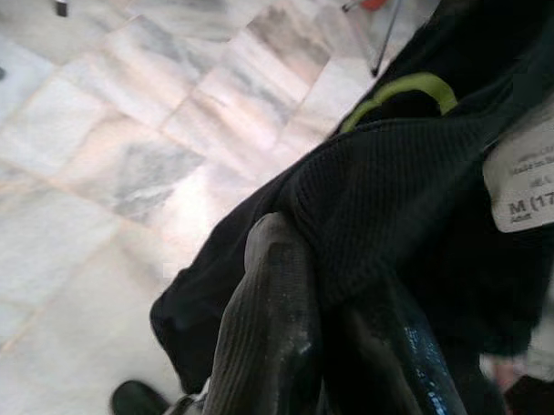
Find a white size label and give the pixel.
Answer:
(529, 182)

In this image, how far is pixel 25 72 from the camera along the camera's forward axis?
832 mm

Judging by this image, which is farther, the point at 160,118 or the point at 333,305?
the point at 160,118

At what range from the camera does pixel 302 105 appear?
3.792ft

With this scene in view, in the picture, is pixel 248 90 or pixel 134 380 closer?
pixel 134 380

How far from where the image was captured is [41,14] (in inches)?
36.34

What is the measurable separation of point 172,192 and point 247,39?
654 mm

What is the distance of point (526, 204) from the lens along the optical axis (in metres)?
0.087

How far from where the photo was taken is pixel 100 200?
0.758 m

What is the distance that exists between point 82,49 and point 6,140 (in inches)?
12.60

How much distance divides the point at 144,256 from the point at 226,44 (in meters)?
0.742

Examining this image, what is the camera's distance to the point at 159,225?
0.783m

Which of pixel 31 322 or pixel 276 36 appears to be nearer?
pixel 31 322

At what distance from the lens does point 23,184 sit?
0.714 meters

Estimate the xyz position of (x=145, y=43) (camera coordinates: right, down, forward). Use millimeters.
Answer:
(-362, -453, 1010)

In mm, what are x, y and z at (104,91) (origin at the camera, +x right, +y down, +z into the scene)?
(-416, -280, 887)

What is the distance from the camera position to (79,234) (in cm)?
71.1

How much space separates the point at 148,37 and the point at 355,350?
1.149 metres
